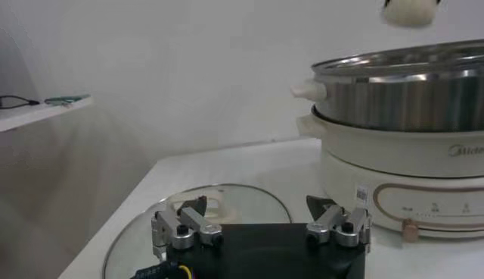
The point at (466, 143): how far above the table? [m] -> ~0.139 m.
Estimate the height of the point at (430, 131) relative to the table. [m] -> ~0.153 m.
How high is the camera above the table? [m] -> ~0.259 m.
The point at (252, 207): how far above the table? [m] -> ~0.000 m.
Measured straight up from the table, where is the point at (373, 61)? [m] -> ~0.205 m.
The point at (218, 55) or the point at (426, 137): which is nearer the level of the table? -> The point at (426, 137).
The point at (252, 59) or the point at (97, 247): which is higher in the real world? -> The point at (252, 59).
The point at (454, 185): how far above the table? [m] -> ~0.089 m.
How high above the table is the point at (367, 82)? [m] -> ~0.206 m.
